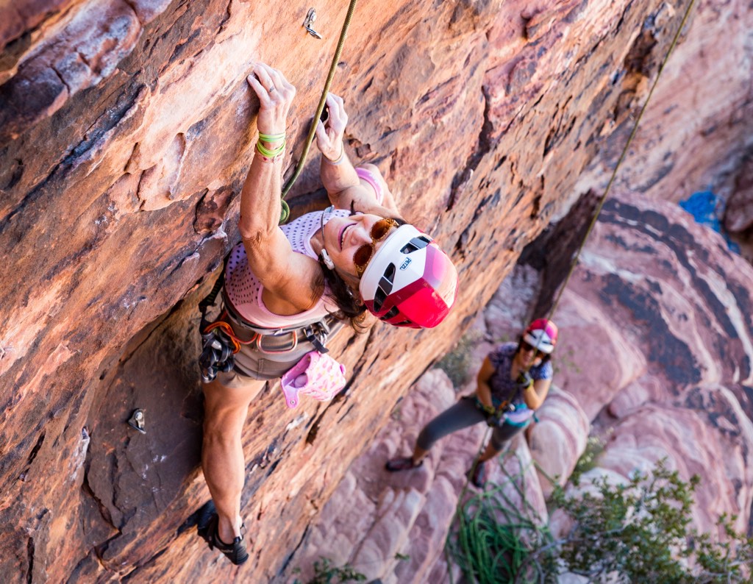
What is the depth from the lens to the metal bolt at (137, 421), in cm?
336.9
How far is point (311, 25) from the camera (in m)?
2.535
